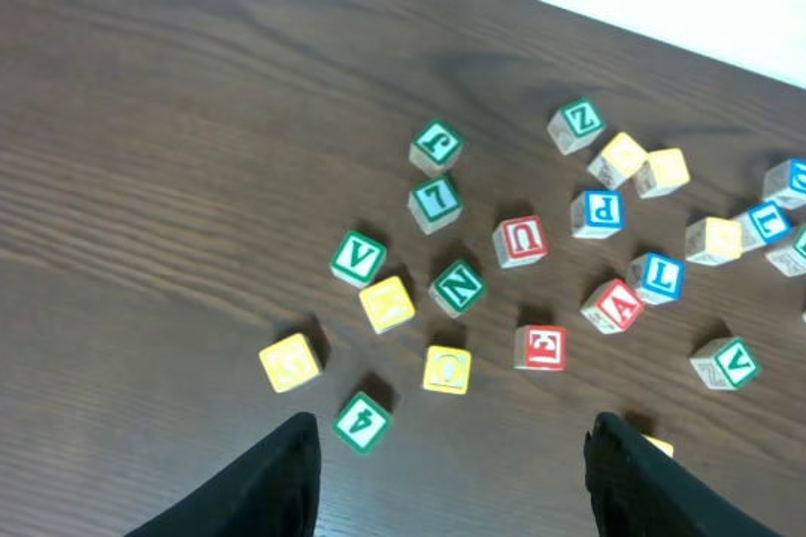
Question: From the camera, which is not to the left of the other, the green picture cube at (x=435, y=203) or the cropped cube at (x=617, y=163)?
Answer: the cropped cube

Question: If a divider were set up midway between the cropped cube at (x=617, y=163) and the green picture cube at (x=435, y=203), which compartment would the cropped cube at (x=617, y=163) end up in, from the camera's view: left or right?
Answer: right

